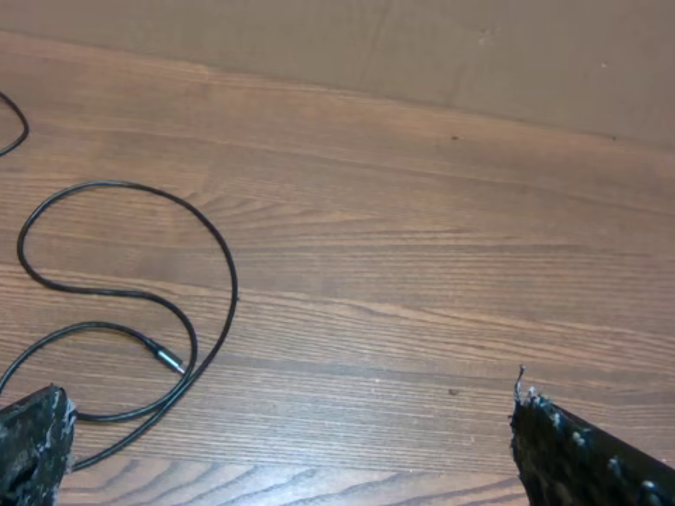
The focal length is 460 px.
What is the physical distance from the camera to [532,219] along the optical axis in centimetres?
62.6

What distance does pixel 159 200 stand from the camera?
1.595ft

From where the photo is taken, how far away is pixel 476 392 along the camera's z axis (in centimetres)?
44.9

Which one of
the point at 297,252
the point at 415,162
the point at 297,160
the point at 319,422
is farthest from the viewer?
the point at 415,162

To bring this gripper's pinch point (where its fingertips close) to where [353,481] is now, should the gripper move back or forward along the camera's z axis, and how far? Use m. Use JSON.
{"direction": "forward", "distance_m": 0.276}

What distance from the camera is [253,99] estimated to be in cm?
63.2

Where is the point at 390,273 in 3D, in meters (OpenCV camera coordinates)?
(0.057, 0.022, 0.509)

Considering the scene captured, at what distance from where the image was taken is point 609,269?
0.605m

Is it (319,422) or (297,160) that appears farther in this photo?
(297,160)

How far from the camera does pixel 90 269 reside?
416mm

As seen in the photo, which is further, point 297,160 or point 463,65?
point 463,65

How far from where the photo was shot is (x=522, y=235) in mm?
602

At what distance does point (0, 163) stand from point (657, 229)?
2.776ft

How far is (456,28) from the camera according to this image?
64.5cm

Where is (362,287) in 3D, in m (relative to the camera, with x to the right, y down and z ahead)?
(0.025, 0.036, 0.488)

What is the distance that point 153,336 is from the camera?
39.5cm

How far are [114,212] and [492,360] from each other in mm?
419

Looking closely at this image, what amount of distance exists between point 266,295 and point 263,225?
9.0cm

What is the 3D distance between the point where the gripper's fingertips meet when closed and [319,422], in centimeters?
31.7

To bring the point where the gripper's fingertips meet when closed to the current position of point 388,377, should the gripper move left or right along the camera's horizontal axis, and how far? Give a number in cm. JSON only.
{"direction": "right", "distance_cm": 5.6}

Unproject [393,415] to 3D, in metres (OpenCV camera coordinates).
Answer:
(0.049, 0.145, 0.413)

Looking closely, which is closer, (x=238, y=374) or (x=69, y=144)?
(x=238, y=374)

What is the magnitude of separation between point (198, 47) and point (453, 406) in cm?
56.9

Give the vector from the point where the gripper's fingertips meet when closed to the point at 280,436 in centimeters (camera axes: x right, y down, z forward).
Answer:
(-3.9, 11.8, 28.1)

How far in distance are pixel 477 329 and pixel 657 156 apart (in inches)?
21.78

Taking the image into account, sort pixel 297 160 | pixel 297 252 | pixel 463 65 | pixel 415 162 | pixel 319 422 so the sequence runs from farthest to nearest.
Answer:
1. pixel 463 65
2. pixel 415 162
3. pixel 297 160
4. pixel 297 252
5. pixel 319 422

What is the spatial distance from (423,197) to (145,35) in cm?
44.4
